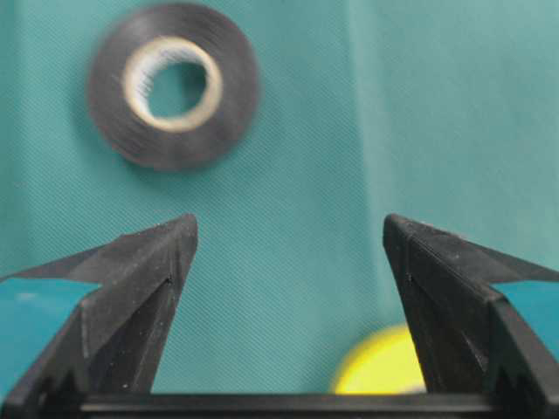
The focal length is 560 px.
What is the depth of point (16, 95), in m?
0.239
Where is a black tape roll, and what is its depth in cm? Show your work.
Location: (163, 35)
Edge pixels: (88, 86), (258, 86)
Size in the image = 258 - 88 = 170 px
True size ≈ 6.8 cm
Depth = focal length · true size / size in the image = 560 · 6.8 / 170 = 22.4 cm
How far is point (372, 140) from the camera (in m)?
0.239
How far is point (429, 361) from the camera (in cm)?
13.1
